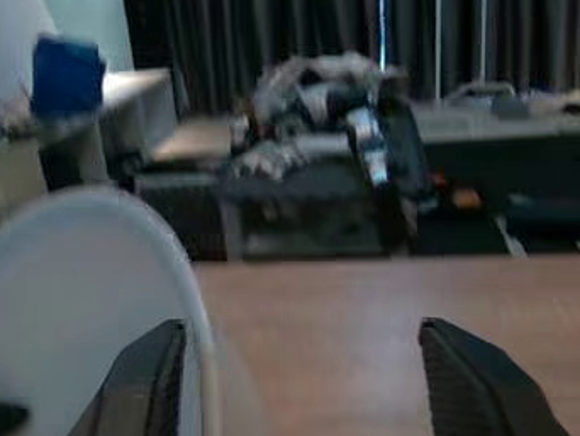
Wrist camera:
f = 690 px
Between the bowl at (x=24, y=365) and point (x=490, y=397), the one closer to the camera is point (x=490, y=397).
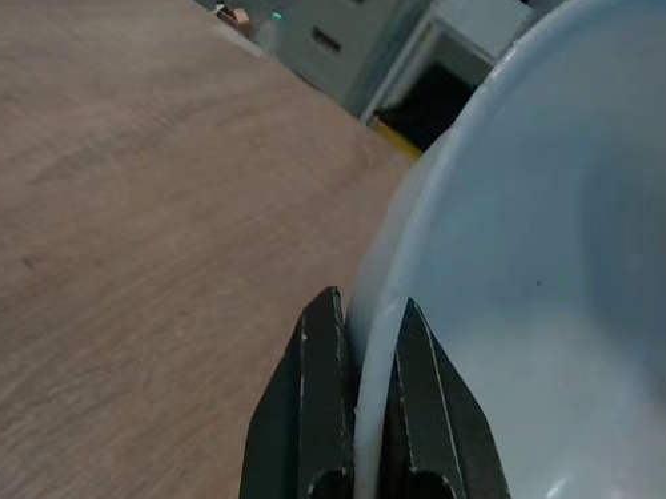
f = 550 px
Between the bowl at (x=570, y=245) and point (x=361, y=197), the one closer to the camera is the bowl at (x=570, y=245).
